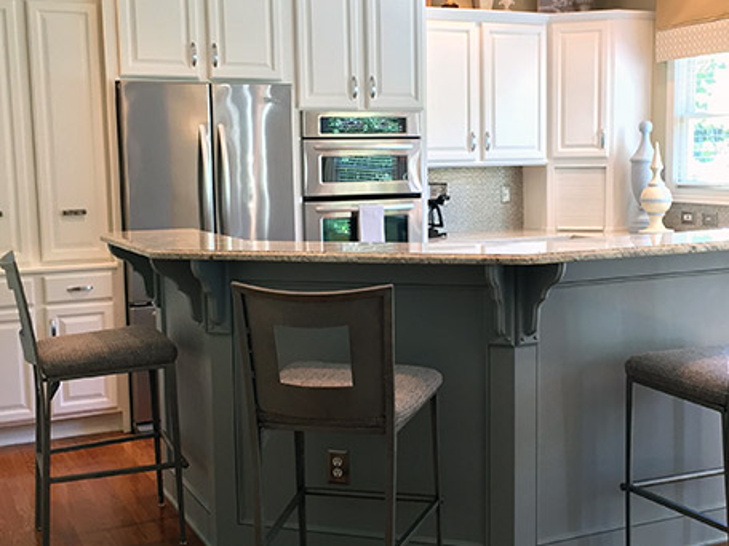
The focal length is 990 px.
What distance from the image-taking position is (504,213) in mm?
6410

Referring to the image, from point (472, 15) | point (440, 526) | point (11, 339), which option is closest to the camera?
point (440, 526)

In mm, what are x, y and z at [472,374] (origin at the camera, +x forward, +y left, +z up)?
(2990, -328, -308)

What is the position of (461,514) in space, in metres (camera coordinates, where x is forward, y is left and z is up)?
(3.04, -0.30, -0.75)

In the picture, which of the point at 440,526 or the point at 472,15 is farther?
the point at 472,15

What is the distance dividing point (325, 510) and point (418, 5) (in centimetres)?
318

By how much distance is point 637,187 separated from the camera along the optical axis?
19.5ft

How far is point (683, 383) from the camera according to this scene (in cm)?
278

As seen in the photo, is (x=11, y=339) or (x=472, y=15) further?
(x=472, y=15)

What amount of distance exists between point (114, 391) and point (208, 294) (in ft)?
6.53

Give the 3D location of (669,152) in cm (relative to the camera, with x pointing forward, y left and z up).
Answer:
(609, -190, 75)

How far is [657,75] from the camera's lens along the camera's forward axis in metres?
6.04

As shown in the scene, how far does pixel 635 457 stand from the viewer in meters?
3.16

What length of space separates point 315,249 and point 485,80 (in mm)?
3229

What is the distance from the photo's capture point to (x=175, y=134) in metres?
4.83

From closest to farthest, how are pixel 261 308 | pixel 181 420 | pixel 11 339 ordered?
pixel 261 308
pixel 181 420
pixel 11 339

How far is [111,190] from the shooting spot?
489 cm

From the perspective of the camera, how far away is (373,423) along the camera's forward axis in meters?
2.55

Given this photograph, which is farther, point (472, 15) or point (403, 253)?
point (472, 15)

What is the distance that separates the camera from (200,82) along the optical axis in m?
4.93

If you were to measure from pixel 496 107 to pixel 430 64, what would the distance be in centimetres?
50

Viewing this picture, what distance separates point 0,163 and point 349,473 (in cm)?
254

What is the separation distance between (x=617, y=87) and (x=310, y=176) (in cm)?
208
